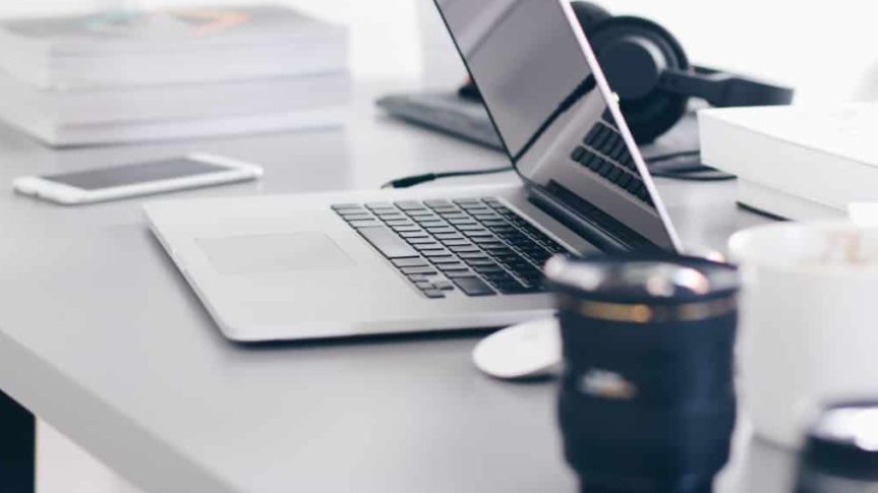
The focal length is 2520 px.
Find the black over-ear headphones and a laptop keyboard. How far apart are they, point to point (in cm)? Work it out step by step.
Black over-ear headphones: at (660, 72), depth ≈ 151.9 cm
Laptop keyboard: at (455, 244), depth ≈ 126.0 cm
Gap across the image ≈ 16.6 cm
Depth gap = 151.9 − 126.0 = 25.9 cm
Distance = √(gap across the image² + depth gap²) = √(16.6² + 25.9²) = 30.8 cm
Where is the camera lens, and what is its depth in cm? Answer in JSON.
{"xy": [646, 378], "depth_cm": 91.1}
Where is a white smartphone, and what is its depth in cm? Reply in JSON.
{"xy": [136, 179], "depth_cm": 146.4}
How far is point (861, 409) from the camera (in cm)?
82.9
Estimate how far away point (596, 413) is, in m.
0.92
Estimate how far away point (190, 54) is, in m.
1.66
